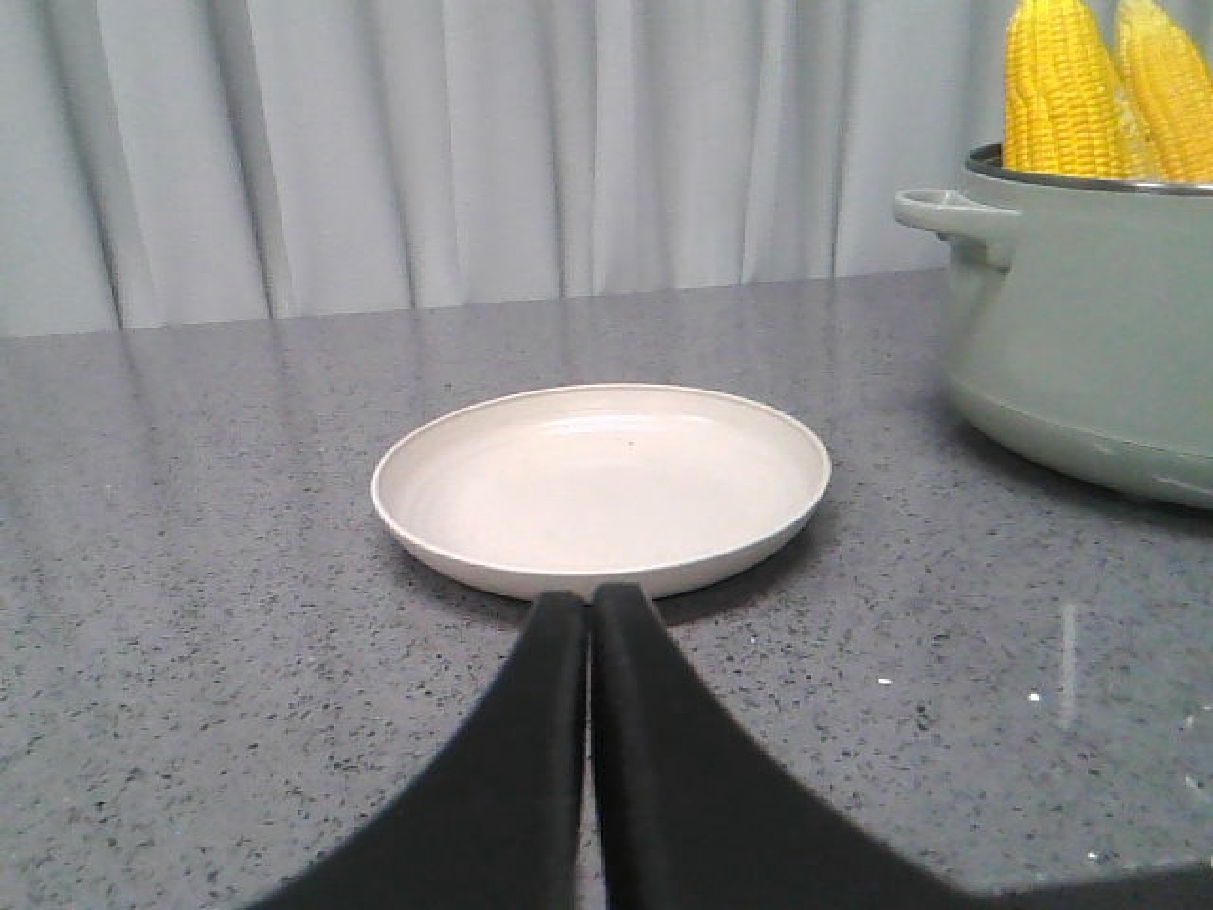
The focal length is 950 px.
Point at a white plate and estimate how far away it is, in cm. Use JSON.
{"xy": [603, 480], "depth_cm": 44.3}
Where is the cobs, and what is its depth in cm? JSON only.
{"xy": [1102, 88], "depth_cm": 42.6}
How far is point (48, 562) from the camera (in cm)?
41.2
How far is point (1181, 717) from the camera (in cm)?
28.0
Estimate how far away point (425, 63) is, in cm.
75.8
